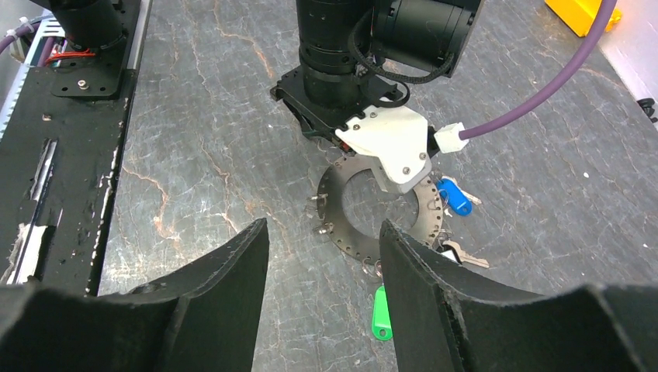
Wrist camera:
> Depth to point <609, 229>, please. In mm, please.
about 385 millimeters
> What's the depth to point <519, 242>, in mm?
about 365 millimeters
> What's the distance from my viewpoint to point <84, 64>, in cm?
about 40.1 centimeters
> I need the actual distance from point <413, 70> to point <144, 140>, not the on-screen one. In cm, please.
about 36.0 centimeters
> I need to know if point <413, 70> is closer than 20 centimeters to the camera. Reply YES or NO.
NO
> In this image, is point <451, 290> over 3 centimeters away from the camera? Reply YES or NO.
YES
